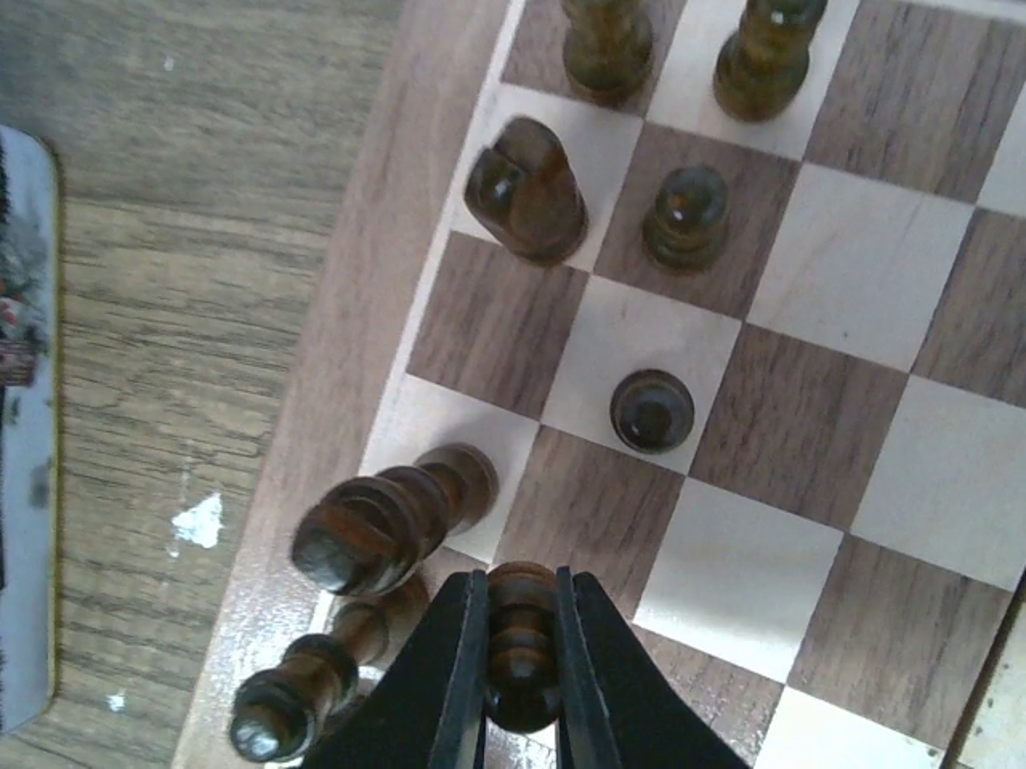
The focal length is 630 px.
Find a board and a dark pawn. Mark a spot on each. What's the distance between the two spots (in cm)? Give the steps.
Board: pixel (813, 564), depth: about 11.4 cm
Dark pawn: pixel (763, 60), depth: about 9.8 cm
Gap across the image: about 8.6 cm
Depth gap = 11.4 - 9.8 = 1.6 cm
Straight-line distance = sqrt(gap across the image^2 + depth gap^2) = sqrt(8.6^2 + 1.6^2) = 8.7 cm
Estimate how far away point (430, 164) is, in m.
0.13
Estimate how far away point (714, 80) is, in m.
0.11
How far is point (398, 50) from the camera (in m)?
0.13
